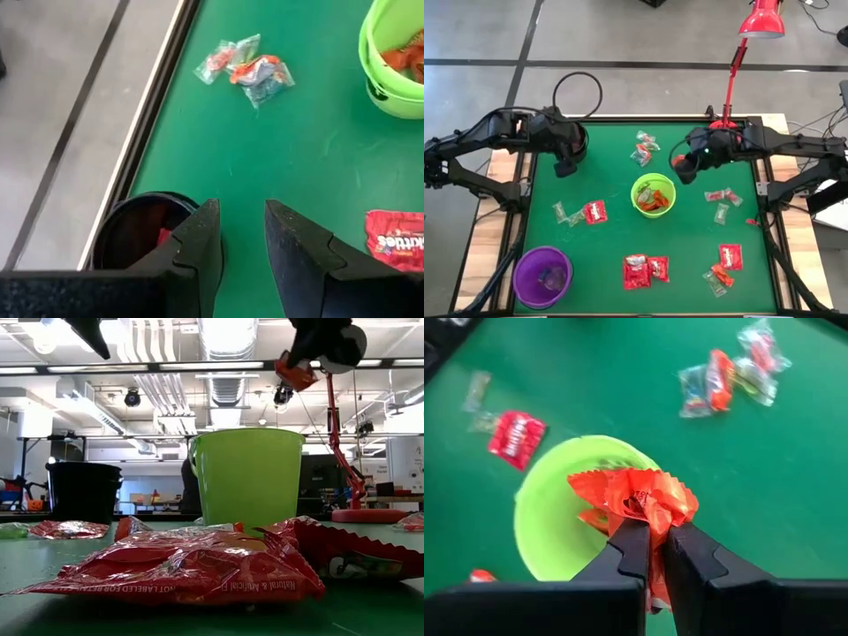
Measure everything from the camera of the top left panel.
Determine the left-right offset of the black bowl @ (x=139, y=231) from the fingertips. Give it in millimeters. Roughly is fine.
Left 117 millimetres.
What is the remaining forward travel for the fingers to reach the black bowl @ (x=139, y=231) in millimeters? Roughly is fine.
237 millimetres.
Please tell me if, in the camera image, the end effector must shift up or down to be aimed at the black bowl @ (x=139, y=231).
Down.
